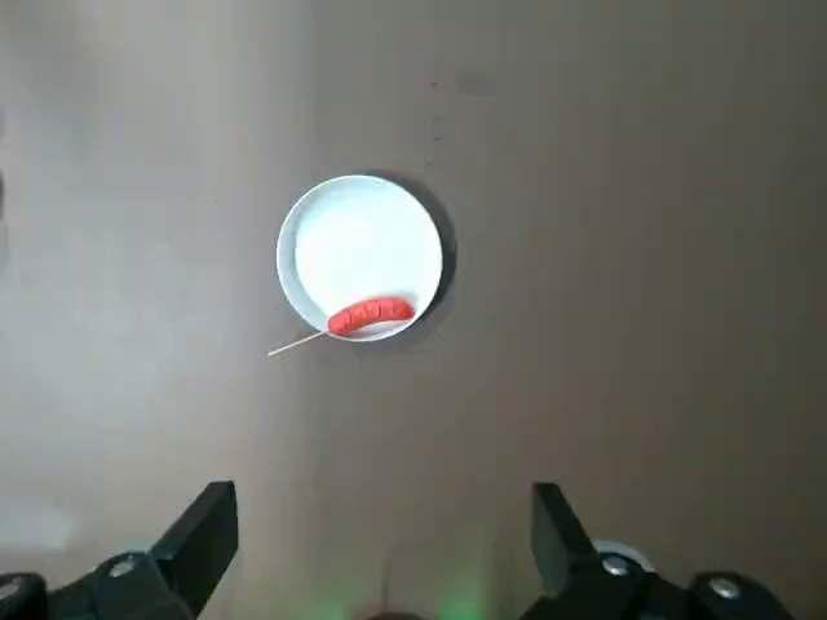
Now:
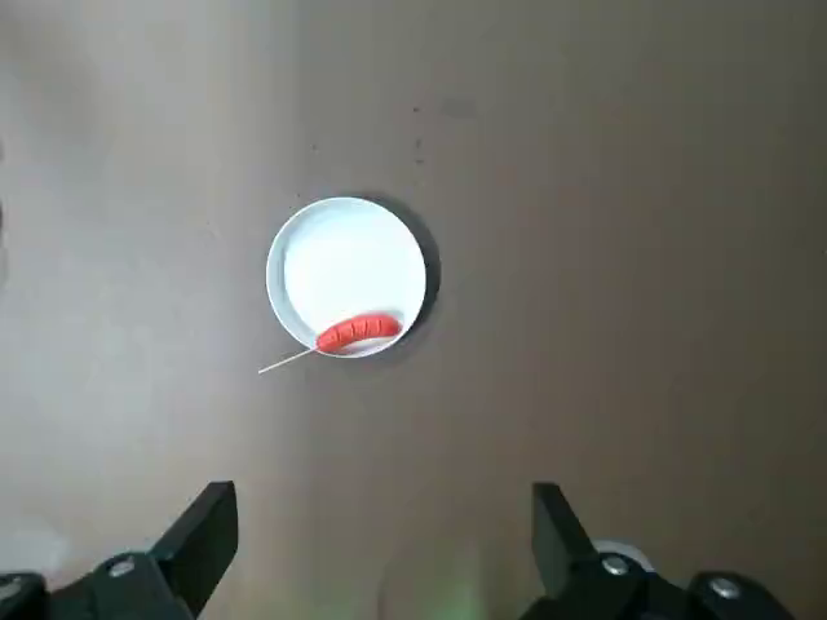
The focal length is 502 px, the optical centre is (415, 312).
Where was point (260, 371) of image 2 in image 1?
[268, 354]
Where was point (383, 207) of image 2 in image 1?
[399, 186]
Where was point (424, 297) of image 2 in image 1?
[439, 281]
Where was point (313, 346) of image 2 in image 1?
[324, 329]
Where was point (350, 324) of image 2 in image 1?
[363, 307]
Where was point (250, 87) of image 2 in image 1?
[261, 58]
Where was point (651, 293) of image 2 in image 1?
[672, 281]
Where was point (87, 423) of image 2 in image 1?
[91, 403]
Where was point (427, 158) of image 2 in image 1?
[445, 136]
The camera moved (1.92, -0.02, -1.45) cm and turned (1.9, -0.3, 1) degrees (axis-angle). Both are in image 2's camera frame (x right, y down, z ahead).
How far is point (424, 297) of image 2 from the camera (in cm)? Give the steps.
Same point in image 1: (439, 281)
Lens distortion: small
With the camera's turn undone = (439, 281) rotated by (-1.9, 0.3, -1) degrees = (441, 297)
Disparity in x = 441 - 424 = 17 px
Pixels from centre = 441 - 415 = 26 px
Depth = (focal length × move right - pixels from centre × move ahead) / disparity = (502 × 1.92 - 26 × (-1.45)) / 17 = (963.84 - (-37.7)) / 17 = 1001.54 / 17 = 58.9 cm
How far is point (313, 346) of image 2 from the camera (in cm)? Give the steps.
Same point in image 1: (324, 329)
Lens distortion: small
With the camera's turn undone = (324, 329) rotated by (-1.9, 0.3, -1) degrees = (327, 347)
Disparity in x = 327 - 313 = 14 px
Pixels from centre = 327 - 415 = -88 px
Depth = (focal length × move right - pixels from centre × move ahead) / disparity = (502 × 1.92 - (-88) × (-1.45)) / 14 = (963.84 - 127.6) / 14 = 836.24 / 14 = 59.7 cm
